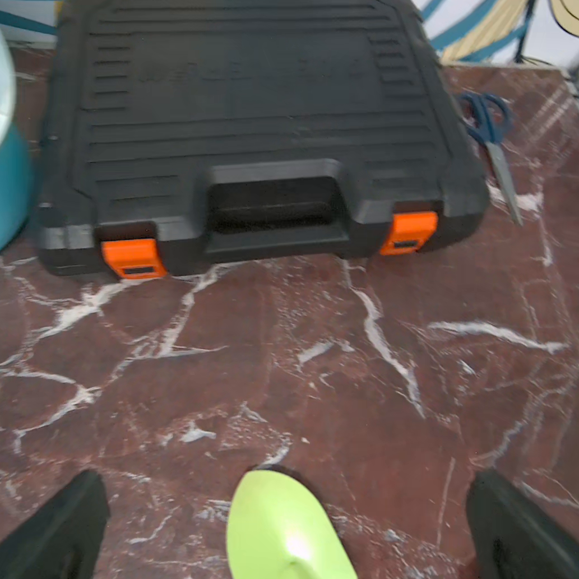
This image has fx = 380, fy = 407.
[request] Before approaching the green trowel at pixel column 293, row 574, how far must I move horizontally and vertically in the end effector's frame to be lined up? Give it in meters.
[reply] right by 0.004 m / down by 0.200 m
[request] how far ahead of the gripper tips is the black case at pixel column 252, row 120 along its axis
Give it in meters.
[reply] 0.277 m
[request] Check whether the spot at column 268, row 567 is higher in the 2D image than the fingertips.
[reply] no
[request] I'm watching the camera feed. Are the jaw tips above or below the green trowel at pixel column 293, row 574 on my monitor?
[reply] above
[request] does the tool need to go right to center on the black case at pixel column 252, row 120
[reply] no
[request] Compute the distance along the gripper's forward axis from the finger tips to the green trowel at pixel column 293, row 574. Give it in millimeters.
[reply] 84 mm
